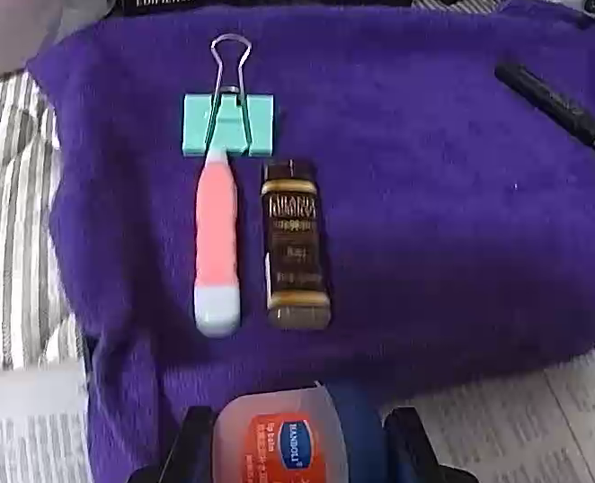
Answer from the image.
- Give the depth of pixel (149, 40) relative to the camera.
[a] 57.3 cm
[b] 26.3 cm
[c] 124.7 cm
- b
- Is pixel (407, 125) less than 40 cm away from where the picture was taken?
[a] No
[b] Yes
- b
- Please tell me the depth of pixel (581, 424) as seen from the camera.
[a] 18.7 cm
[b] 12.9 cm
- a
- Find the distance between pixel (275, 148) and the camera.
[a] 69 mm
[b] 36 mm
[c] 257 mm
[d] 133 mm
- c
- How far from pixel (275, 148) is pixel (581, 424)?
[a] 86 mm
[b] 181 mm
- b
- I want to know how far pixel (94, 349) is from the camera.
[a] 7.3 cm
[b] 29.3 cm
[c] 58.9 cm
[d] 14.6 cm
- d
